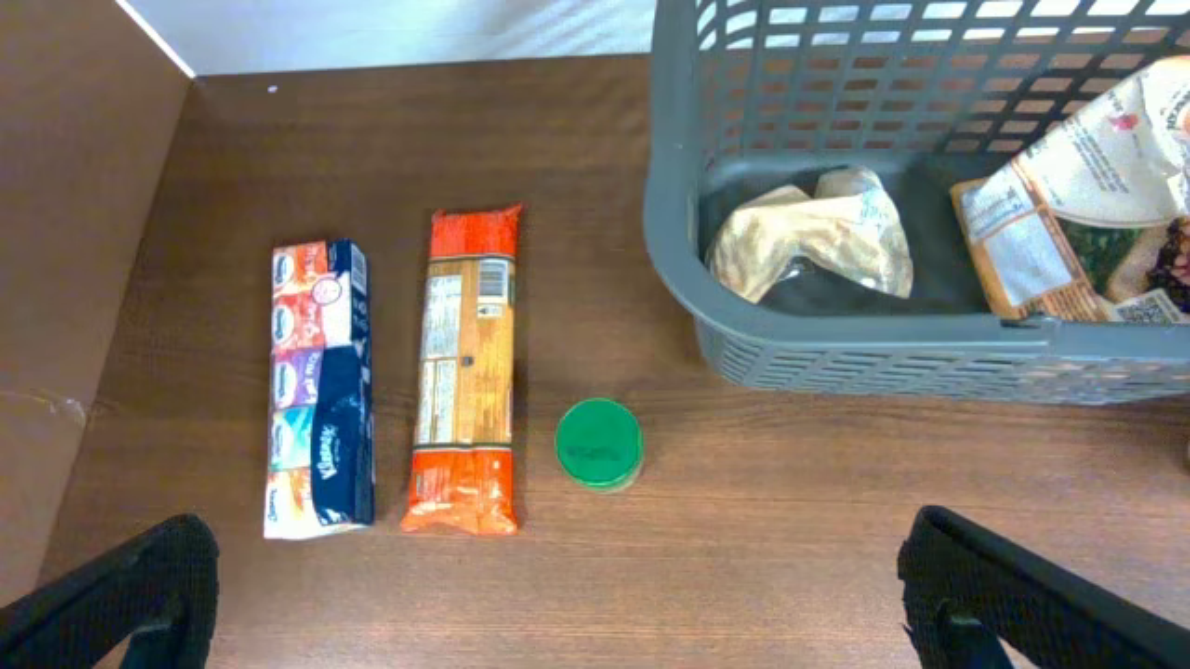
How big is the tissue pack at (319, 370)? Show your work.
Real span ~ 26.3 cm
Endpoints: (319, 242), (319, 536)
Span in pixels = 536 - 242 = 294 px
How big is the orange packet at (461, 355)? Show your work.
Real span ~ 29.6 cm
Endpoints: (460, 530), (463, 212)
Span in pixels = sqrt((463 - 460)**2 + (530 - 212)**2) = 318 px
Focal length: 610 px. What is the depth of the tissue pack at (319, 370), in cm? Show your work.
Depth = focal length * real span / span in pixels = 610 * 26.3 / 294 = 54.6 cm
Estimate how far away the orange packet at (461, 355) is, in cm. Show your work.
Depth = focal length * real span / span in pixels = 610 * 29.6 / 318 = 56.8 cm
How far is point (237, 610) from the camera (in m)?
0.070
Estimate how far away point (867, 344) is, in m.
0.259
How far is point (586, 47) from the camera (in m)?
0.671
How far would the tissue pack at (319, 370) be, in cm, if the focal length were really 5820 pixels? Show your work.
Depth = focal length * real span / span in pixels = 5820 * 26.3 / 294 = 520.6 cm
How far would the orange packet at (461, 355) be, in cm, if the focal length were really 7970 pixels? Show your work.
Depth = focal length * real span / span in pixels = 7970 * 29.6 / 318 = 741.9 cm
